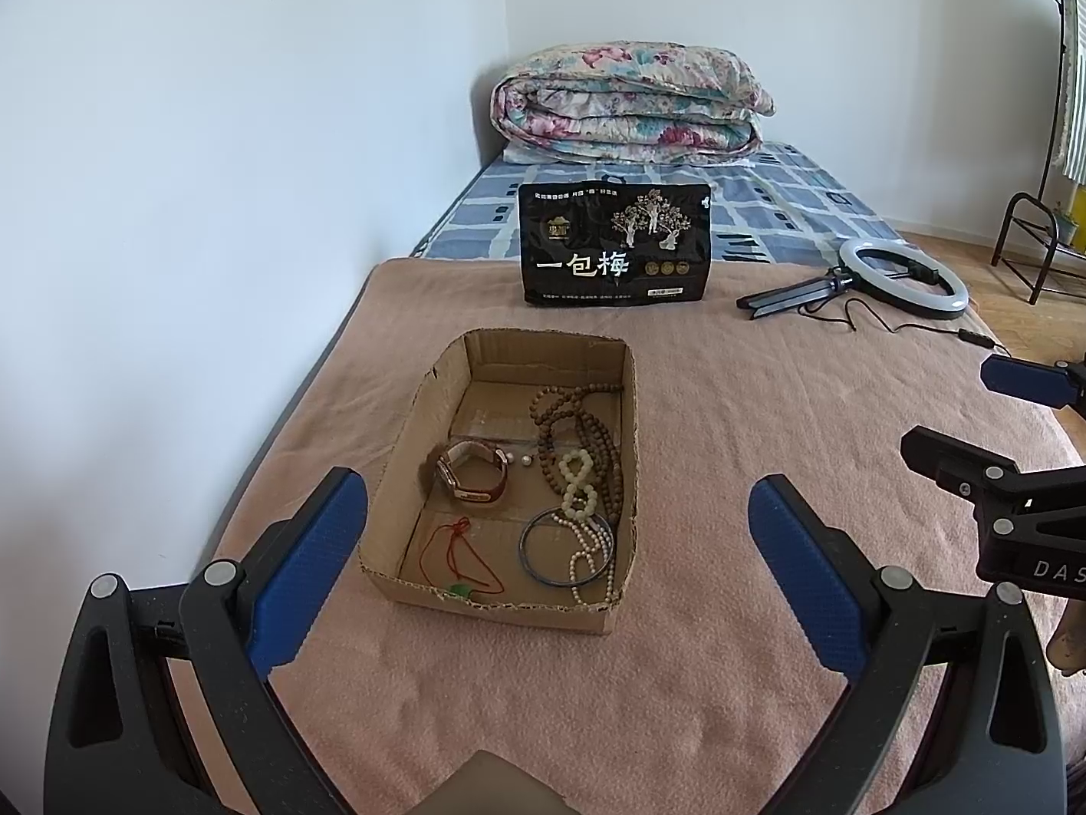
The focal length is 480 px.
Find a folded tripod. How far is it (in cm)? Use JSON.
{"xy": [792, 296], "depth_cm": 56.9}
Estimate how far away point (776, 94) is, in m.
1.392
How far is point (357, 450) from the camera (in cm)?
40.8
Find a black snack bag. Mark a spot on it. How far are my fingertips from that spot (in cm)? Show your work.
Where the fingertips would meet: pixel (552, 466), depth: about 13.1 cm
Black snack bag: pixel (614, 252), depth: about 56.2 cm
Ahead = object depth - fingertip depth = 56.2 - 13.1 = 43.1 cm
Right of the fingertips: about 7.4 cm
Down from the fingertips: about -14.3 cm
Distance = sqrt(ahead^2 + right^2 + down^2) = sqrt(43.1^2 + 7.4^2 + (-14.3)^2) = 46.0 cm
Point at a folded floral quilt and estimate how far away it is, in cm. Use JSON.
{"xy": [628, 107], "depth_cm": 109.1}
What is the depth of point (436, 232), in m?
0.854
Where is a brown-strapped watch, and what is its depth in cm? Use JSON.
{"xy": [471, 471], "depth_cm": 38.7}
